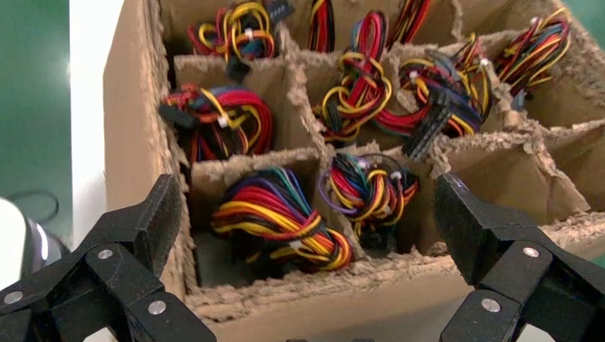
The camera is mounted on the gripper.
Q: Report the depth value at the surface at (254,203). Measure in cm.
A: Looks like 21.8 cm.
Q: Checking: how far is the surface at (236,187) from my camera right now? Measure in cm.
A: Close to 23.9 cm.
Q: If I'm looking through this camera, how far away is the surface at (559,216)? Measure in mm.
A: The depth is 313 mm.
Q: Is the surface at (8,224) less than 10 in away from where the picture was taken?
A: nope
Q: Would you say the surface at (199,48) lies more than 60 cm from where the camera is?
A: nope
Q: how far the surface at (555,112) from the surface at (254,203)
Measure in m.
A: Just about 0.340 m.
